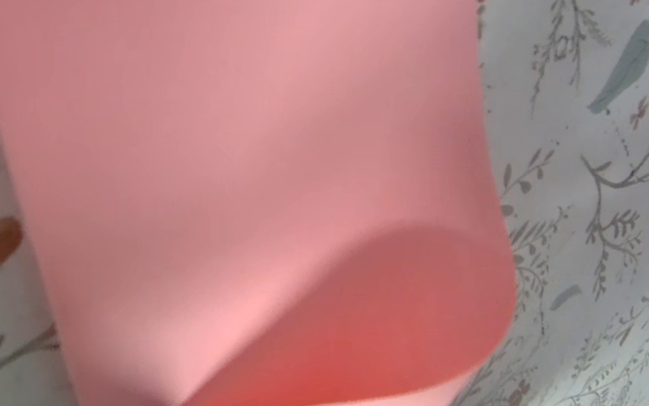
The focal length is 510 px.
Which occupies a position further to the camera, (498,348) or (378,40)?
(498,348)

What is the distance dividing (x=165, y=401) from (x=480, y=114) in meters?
0.093

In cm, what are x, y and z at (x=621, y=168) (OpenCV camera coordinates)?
(9.7, -1.2, 21.5)

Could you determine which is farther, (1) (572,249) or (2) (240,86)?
(1) (572,249)

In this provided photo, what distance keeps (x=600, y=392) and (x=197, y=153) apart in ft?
0.950

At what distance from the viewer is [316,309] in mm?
112

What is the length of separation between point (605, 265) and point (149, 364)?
20.6cm

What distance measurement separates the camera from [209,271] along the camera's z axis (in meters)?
0.087

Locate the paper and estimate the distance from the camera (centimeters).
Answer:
(215, 50), 7.4 centimeters

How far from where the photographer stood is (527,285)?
0.635 feet

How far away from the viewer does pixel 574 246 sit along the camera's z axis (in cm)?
20.9

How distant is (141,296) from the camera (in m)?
0.078

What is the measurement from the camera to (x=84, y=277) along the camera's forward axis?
0.229 ft

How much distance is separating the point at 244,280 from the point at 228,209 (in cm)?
1.5

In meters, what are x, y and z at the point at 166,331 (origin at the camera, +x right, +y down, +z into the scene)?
(-0.027, 0.021, 0.085)

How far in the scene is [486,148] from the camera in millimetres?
140

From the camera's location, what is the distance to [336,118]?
0.097 meters

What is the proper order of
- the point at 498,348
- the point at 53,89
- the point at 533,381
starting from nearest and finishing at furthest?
the point at 53,89
the point at 498,348
the point at 533,381
